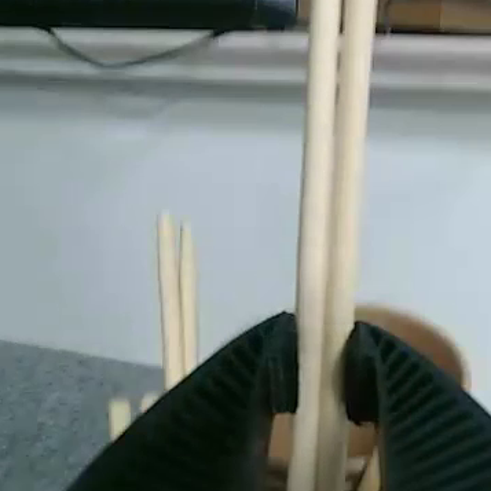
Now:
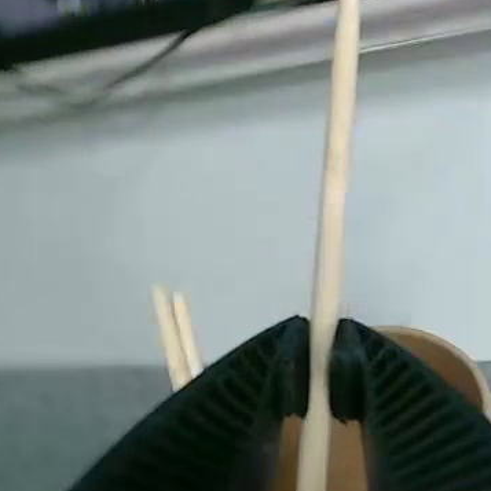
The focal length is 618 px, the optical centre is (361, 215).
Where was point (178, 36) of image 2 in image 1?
[214, 32]
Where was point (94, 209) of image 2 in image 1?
[79, 182]
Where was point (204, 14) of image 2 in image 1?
[244, 19]
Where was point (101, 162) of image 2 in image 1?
[100, 138]
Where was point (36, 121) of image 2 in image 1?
[48, 84]
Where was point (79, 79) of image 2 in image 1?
[107, 49]
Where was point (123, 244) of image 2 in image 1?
[98, 223]
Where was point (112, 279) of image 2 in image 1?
[75, 257]
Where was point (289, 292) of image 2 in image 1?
[252, 307]
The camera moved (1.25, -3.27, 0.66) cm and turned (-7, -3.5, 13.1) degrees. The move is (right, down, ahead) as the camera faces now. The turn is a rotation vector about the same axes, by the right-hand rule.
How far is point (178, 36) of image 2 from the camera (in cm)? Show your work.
Same point in image 1: (214, 32)
Lens distortion: small
Corrected for the turn = (214, 32) rotated by (7, 3.5, -13.1) degrees = (201, -14)
Disparity in y = -14 - 36 = -50 px
Pixels from centre = -14 - 215 = -229 px
Depth = (focal length * move down - pixels from centre * move ahead) / disparity = (618 * (-3.27) - (-229) * 0.66) / (-50) = (-2020.86 - (-151.14)) / (-50) = -1869.72 / (-50) = 37.4 cm
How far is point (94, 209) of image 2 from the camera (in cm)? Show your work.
Same point in image 1: (79, 182)
Lens distortion: small
Corrected for the turn = (79, 182) rotated by (7, 3.5, -13.1) degrees = (113, 168)
Disparity in y = 168 - 209 = -41 px
Pixels from centre = 168 - 215 = -47 px
Depth = (focal length * move down - pixels from centre * move ahead) / disparity = (618 * (-3.27) - (-47) * 0.66) / (-41) = (-2020.86 - (-31.02)) / (-41) = -1989.84 / (-41) = 48.5 cm
